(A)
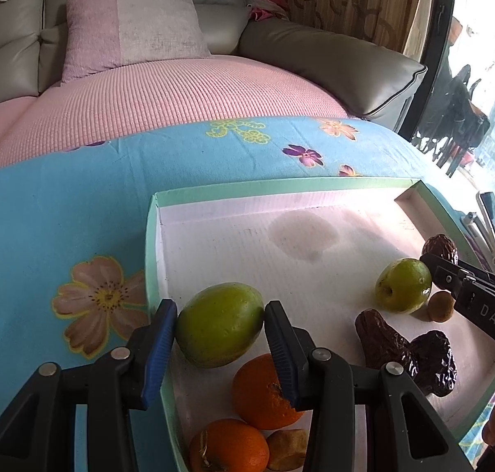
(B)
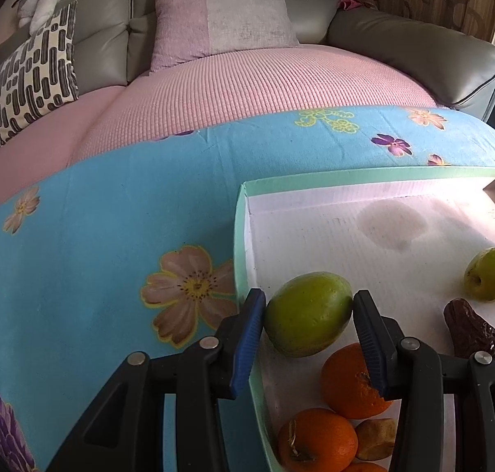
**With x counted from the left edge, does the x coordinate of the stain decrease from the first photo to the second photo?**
no

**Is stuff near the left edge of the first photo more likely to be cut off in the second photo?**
no

